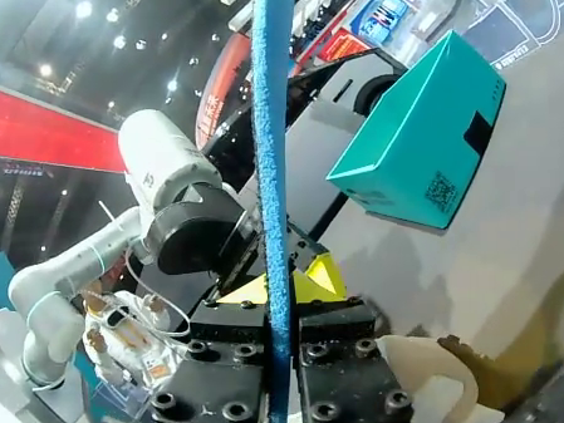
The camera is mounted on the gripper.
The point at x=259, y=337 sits 7.8 cm from the camera.
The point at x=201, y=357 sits 6.9 cm from the camera.
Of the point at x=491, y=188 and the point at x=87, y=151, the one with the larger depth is the point at x=87, y=151.
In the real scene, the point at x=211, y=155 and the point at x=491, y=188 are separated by 263.2 cm, point to point.
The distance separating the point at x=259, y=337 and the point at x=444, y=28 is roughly 644.1 cm.
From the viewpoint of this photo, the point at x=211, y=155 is 263.6 cm away.
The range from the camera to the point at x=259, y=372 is 6.6 cm.
